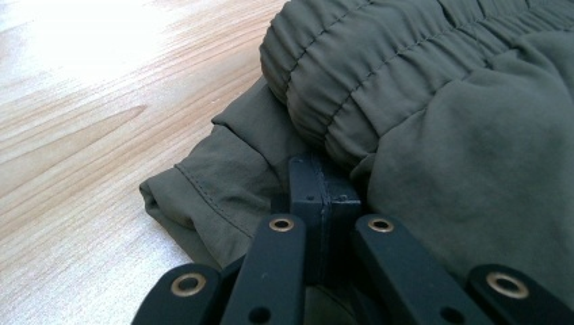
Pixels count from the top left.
Distance of the spot at (512, 175) relative to the gathered waistband @ (352, 81)? About 41 mm, straight-line.
Which is the far one, the gathered waistband @ (352, 81) or the spot at (214, 87)? The spot at (214, 87), it's more distant.
So how far away from us is the spot at (462, 132) in this picture? Close to 66 mm.
Tell me the distance between the camera and the spot at (512, 175). Somewhere near 62 mm.
Is the spot at (96, 107) further back in the scene than the spot at (186, 197)? Yes or no? Yes.
Find the distance between the spot at (263, 107) and the camera. It's roughly 102 mm from the lens.
Given 140 mm, is the spot at (23, 201) nearer the camera than that? Yes or no? Yes.
